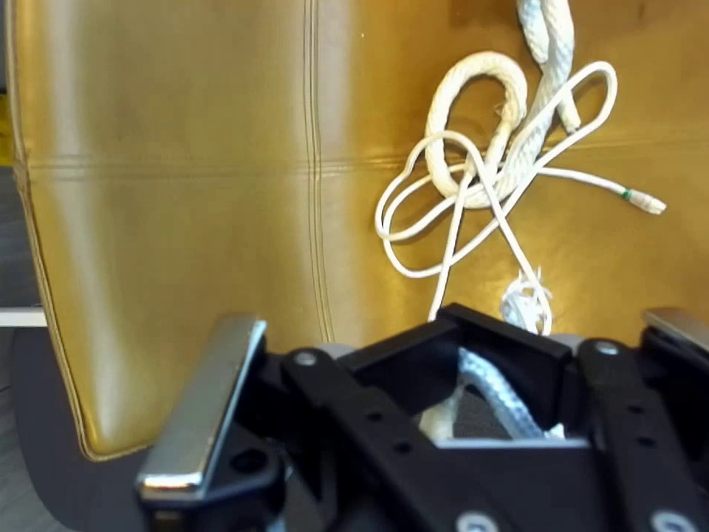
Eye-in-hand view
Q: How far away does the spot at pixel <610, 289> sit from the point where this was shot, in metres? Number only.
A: 0.479
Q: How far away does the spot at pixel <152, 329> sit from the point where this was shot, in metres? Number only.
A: 0.343
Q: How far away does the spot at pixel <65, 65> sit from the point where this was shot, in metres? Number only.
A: 0.291
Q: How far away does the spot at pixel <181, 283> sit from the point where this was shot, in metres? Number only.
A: 0.368
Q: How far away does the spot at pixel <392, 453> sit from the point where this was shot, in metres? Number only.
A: 0.084
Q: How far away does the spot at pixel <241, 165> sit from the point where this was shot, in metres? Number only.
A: 0.430
